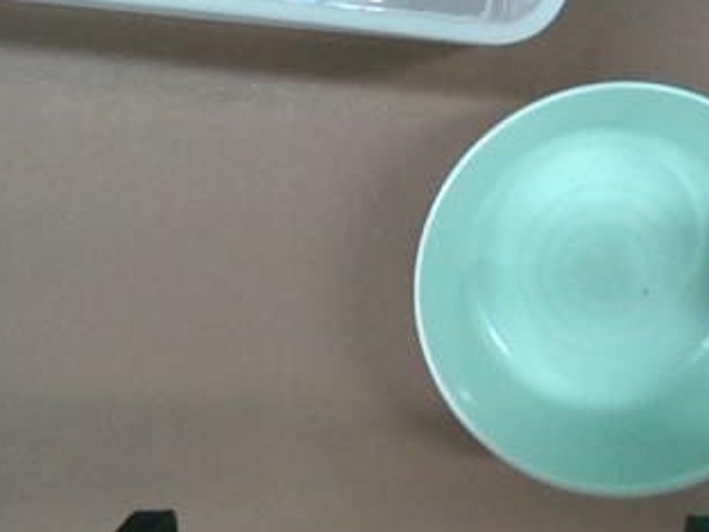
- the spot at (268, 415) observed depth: 30.9 centimeters
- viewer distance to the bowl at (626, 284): 28.6 centimeters
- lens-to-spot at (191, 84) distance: 29.6 centimeters
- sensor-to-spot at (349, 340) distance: 30.2 centimeters
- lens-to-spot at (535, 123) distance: 26.0 centimeters
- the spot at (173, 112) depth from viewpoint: 29.8 centimeters
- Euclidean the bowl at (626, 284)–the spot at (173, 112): 16.1 centimeters
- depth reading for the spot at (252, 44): 29.2 centimeters
